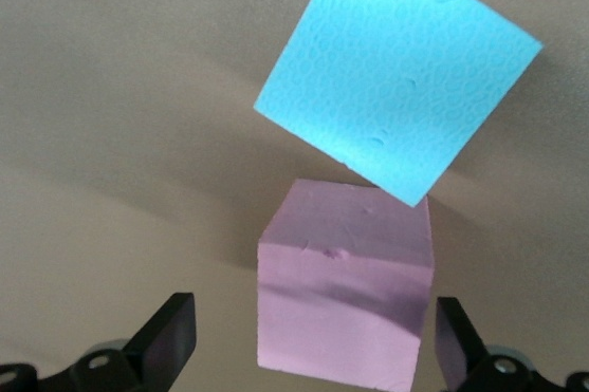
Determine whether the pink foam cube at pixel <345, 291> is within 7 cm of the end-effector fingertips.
Yes
